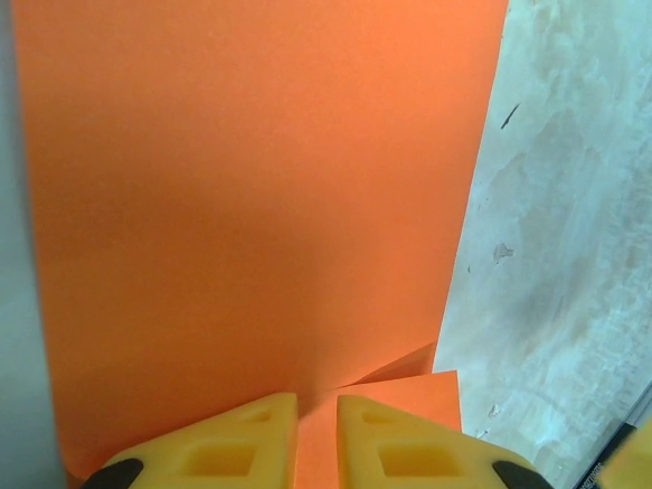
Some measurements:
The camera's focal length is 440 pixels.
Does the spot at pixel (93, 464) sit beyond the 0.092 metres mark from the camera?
No.
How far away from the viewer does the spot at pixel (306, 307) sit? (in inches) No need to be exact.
3 inches, roughly.
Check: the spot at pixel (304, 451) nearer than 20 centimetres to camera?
Yes.
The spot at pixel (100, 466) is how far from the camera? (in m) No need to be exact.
It's roughly 0.07 metres from the lens.
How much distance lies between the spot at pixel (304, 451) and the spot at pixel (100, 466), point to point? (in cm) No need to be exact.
Somewhere around 5 centimetres.
